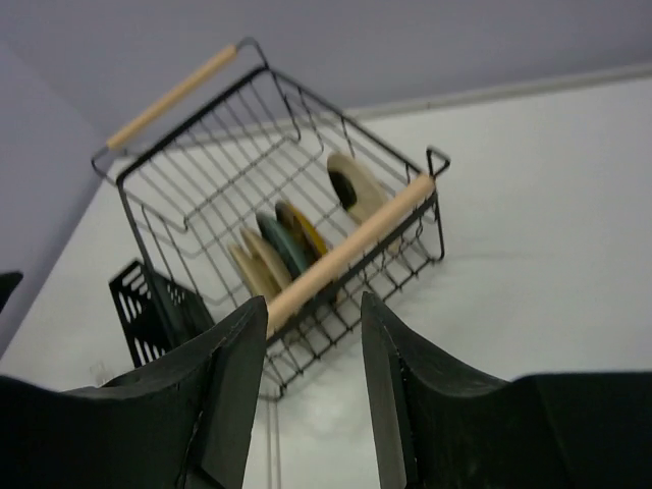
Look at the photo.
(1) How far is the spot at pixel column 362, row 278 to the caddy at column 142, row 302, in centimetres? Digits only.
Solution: 28
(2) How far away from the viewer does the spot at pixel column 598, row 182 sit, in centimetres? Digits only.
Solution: 51
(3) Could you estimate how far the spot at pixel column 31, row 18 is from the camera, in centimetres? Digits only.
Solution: 69
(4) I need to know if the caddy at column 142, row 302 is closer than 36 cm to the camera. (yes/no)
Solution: no
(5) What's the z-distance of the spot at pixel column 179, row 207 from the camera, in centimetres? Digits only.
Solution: 78
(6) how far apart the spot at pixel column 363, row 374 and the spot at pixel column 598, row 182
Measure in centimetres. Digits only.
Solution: 38
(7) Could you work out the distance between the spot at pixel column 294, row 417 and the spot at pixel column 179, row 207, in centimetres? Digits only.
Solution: 48
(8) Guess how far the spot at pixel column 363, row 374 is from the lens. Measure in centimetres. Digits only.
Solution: 48
